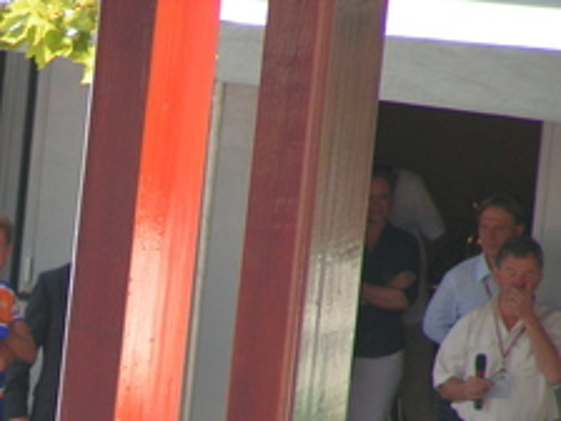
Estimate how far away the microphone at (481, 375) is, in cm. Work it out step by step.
Edges: (480, 352), (480, 409)
Real size across the line of sight ~ 22.8 cm
Apparent size = 409 - 352 = 57 px
Focal length ~ 12690 px
Depth = focal length * real size / apparent size = 12690 * 22.8 / 57 = 5076.0 cm
